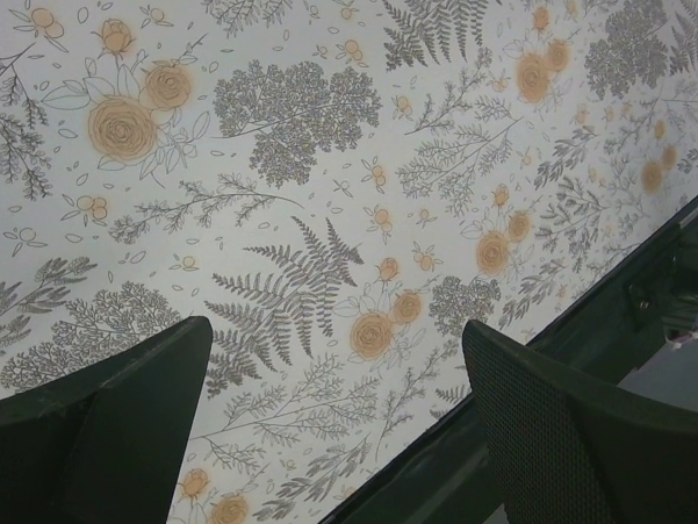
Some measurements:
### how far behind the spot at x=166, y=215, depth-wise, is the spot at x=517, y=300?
6.2 inches

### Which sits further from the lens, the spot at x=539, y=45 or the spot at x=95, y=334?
the spot at x=539, y=45

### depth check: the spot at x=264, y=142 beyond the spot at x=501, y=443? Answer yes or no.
yes

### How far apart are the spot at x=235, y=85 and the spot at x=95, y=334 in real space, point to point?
7.5 inches

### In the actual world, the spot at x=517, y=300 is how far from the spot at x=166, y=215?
13.2 inches

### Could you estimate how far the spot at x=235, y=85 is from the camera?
12.3 inches

